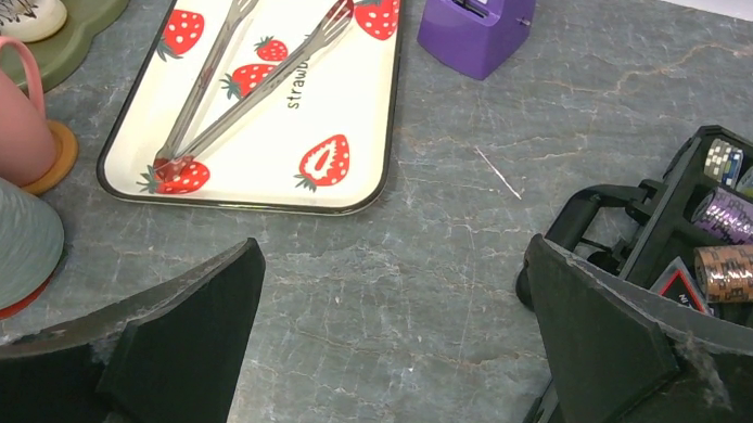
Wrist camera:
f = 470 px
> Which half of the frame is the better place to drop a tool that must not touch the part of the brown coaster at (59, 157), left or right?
right
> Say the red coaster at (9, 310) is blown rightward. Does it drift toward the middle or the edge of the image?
the middle
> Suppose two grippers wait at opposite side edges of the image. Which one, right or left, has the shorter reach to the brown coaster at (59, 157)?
left
